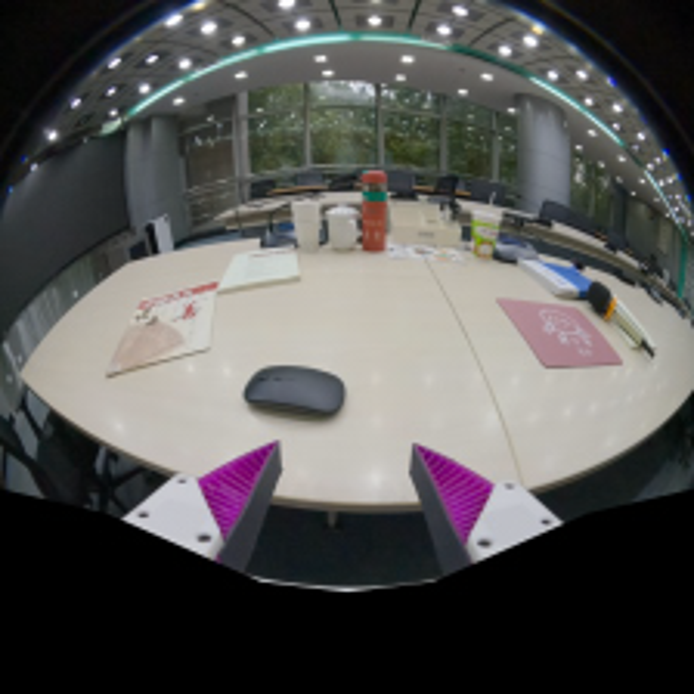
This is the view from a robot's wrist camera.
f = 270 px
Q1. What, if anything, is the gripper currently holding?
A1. The gripper is not holding anything.

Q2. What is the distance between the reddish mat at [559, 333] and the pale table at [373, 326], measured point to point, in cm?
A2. Around 35.1 cm.

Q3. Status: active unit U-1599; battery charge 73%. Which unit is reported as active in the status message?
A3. U-1599

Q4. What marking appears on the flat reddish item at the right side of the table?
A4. A white line drawing

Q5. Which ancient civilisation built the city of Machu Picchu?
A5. The Inca civilisation

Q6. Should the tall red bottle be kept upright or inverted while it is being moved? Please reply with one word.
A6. Upright

